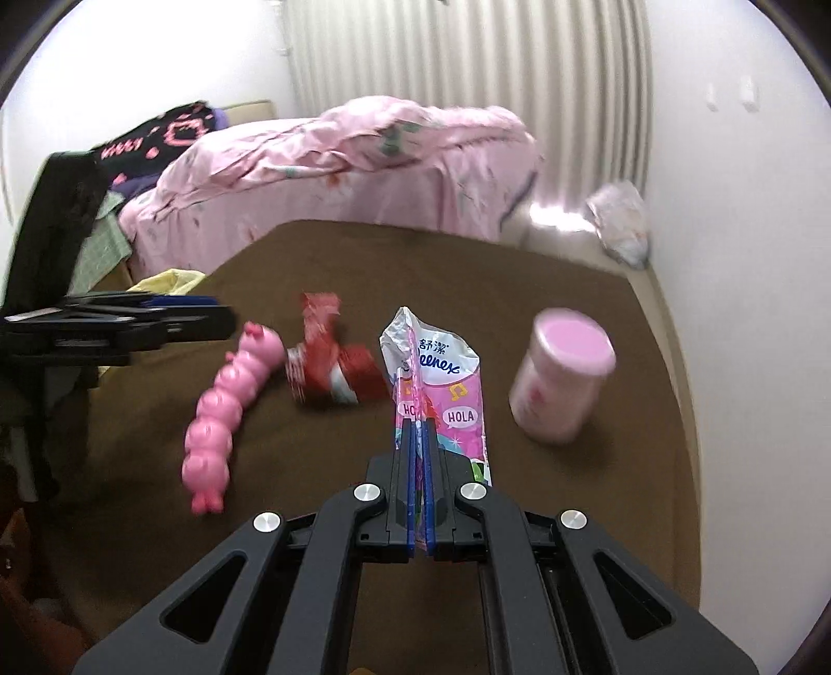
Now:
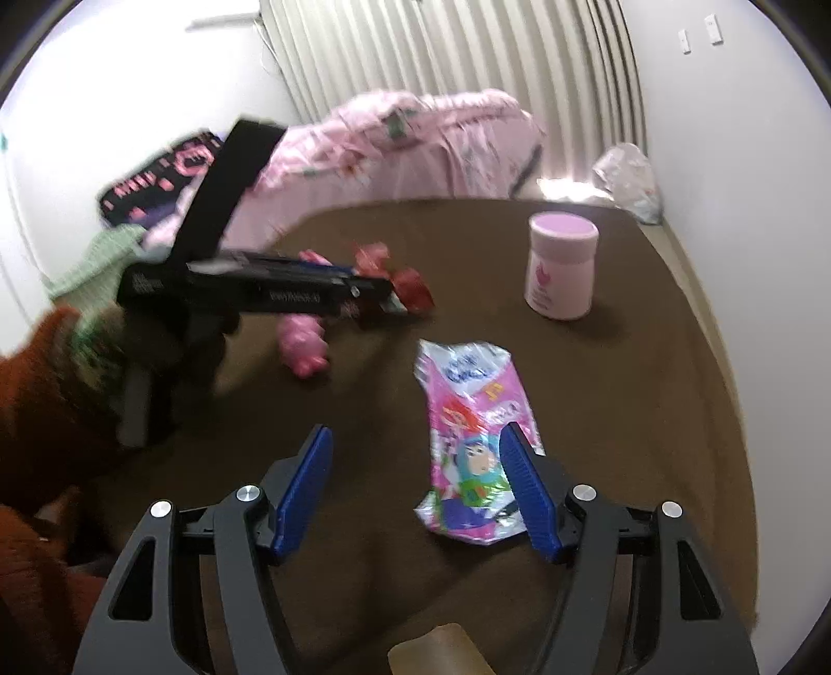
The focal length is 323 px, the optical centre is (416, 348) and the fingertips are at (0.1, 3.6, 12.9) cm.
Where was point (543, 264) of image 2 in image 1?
[539, 382]
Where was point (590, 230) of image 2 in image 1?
[603, 350]
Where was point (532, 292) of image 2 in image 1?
[520, 403]
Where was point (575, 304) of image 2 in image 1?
[565, 428]
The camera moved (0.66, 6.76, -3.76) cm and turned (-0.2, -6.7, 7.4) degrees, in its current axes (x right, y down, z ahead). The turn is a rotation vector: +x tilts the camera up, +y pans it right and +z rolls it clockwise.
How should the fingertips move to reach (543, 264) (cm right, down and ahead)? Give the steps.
In image 1: (539, 382)
Lens distortion: too large to triangulate
Depth by eye ≈ 20.7 cm
Right of the camera ≈ 8.8 cm
Down from the camera ≈ -5.9 cm
Offset = (right, down, depth) - fingertips = (8.8, -5.9, 20.7) - (0.1, 3.6, 12.9) = (8.7, -9.5, 7.8) cm
Would closing now pinch that exact spot? no
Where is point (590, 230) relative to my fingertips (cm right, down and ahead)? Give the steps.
In image 1: (603, 350)
Lens distortion: too large to triangulate
Depth by eye ≈ 18.5 cm
Right of the camera ≈ 11.9 cm
Down from the camera ≈ -8.0 cm
Offset = (right, down, depth) - fingertips = (11.9, -8.0, 18.5) - (0.1, 3.6, 12.9) = (11.8, -11.6, 5.6) cm
Would closing now pinch that exact spot? no
